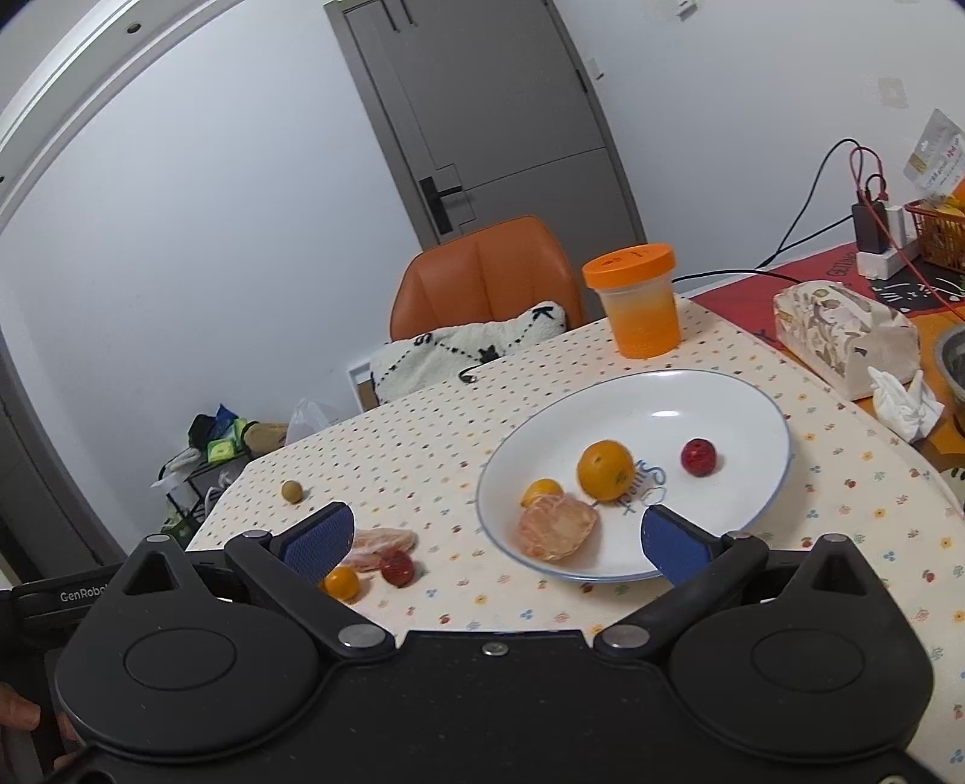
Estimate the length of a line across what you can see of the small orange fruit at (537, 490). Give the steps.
Actual size ≈ 2.7 cm
Edges: (521, 497), (558, 483)
Apparent size = √((558 - 521)² + (497 - 483)²) = 40 px
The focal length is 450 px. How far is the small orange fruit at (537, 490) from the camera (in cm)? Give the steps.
Depth = focal length × actual size / apparent size = 450 × 2.7 / 40 = 30.4 cm
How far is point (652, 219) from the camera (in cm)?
160.7
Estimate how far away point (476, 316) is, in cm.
107.0
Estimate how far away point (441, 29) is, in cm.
134.6
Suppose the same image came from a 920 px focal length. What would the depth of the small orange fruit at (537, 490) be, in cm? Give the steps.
Depth = focal length × actual size / apparent size = 920 × 2.7 / 40 = 62.1 cm
